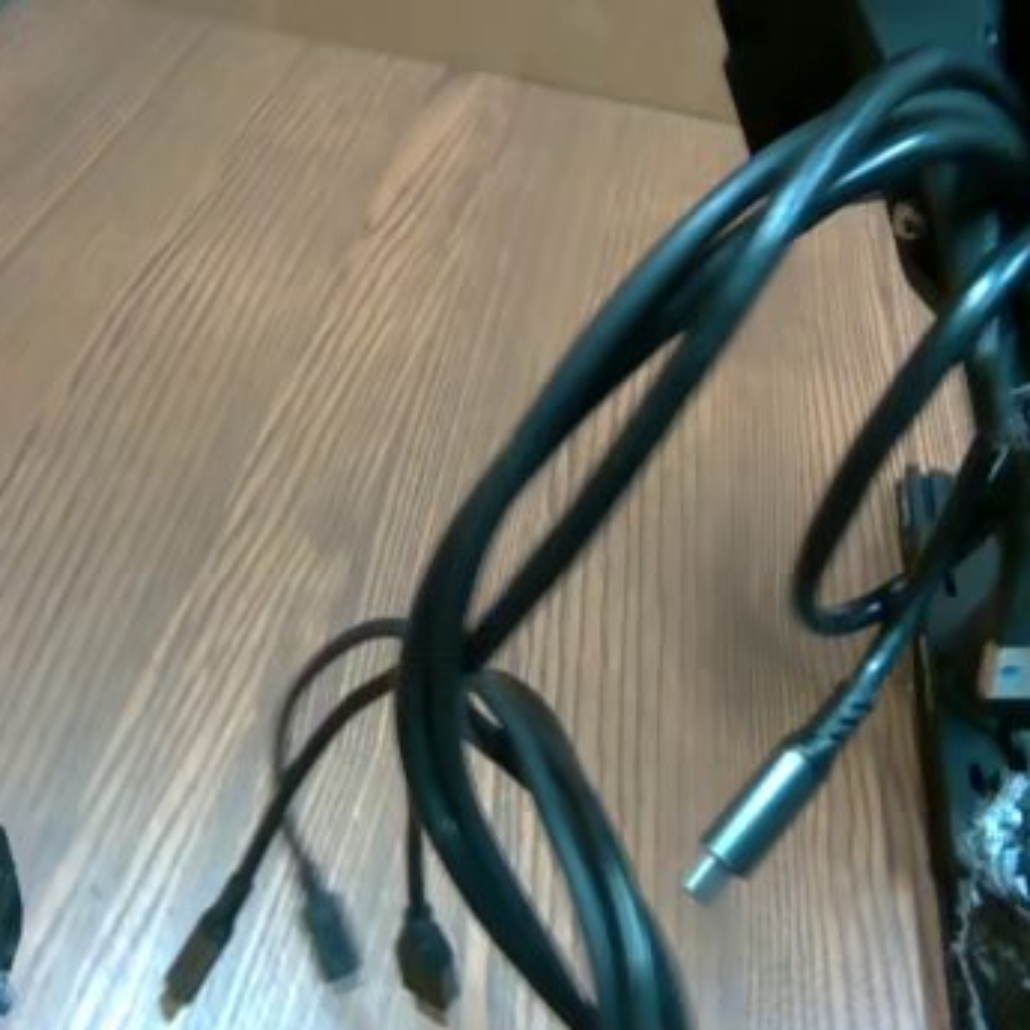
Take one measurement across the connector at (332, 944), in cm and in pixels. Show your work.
Physical size ≈ 3.8 cm
Edges: (314, 888), (345, 982)
Apparent size = √((345 - 314)² + (982 - 888)²) = 99 px
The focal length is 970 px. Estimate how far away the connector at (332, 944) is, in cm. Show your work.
Depth = focal length × physical size / apparent size = 970 × 3.8 / 99 = 37.2 cm
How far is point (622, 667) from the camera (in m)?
0.47
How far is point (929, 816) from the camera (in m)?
0.44
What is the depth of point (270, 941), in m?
0.38
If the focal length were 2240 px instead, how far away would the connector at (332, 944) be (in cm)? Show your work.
Depth = focal length × physical size / apparent size = 2240 × 3.8 / 99 = 86.0 cm
